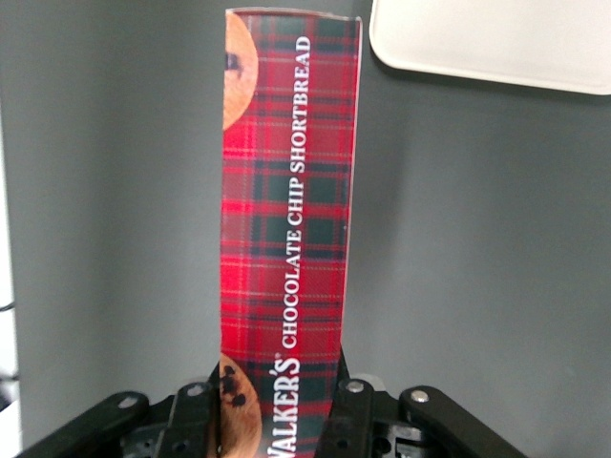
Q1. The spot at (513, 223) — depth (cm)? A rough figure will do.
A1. 38 centimetres

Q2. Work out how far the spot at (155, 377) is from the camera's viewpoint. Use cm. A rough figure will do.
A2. 43 centimetres

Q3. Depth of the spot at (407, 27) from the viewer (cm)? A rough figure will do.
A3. 34 centimetres

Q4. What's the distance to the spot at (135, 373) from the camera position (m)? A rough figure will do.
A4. 0.43 metres

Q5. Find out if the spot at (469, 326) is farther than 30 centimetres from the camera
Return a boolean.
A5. true

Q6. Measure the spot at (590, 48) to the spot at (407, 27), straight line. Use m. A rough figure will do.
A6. 0.17 metres

